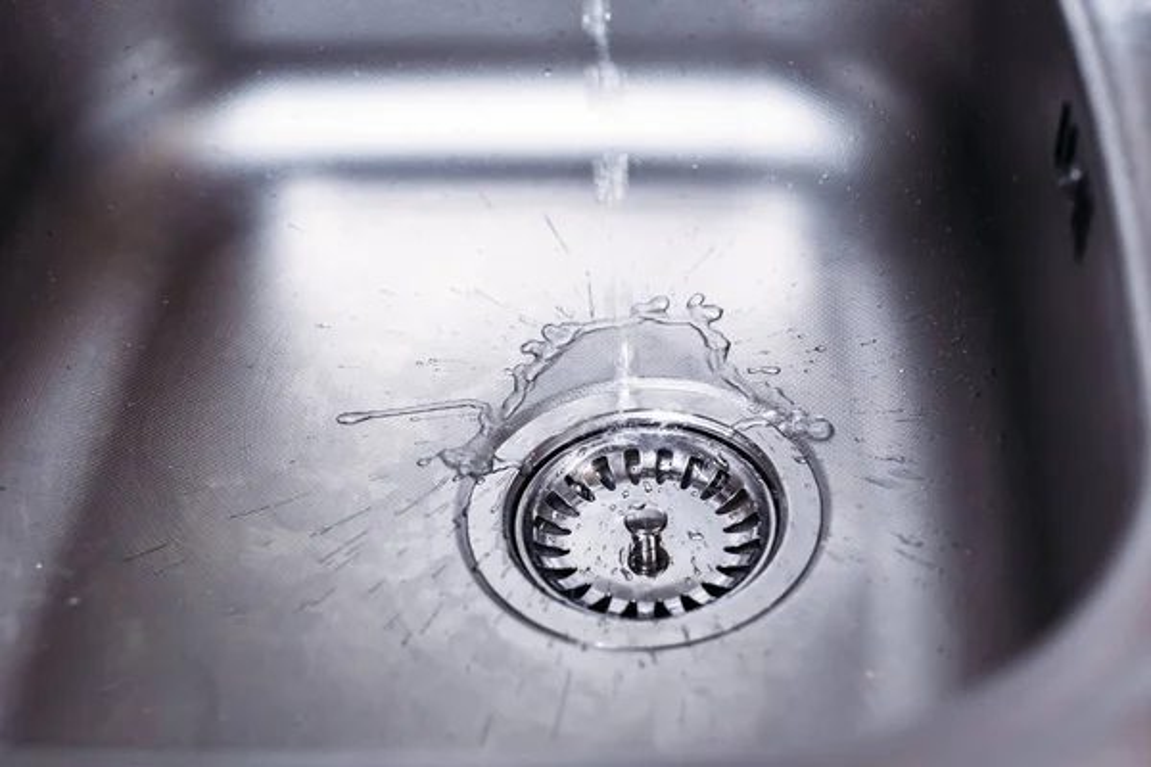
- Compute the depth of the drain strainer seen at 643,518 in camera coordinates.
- approximately 75.7cm
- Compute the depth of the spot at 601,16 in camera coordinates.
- approximately 83.0cm
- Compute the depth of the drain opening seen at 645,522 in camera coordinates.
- approximately 75.7cm
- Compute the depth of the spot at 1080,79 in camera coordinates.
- approximately 69.0cm
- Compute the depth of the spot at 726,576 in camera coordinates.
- approximately 73.9cm
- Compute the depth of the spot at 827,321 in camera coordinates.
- approximately 78.8cm
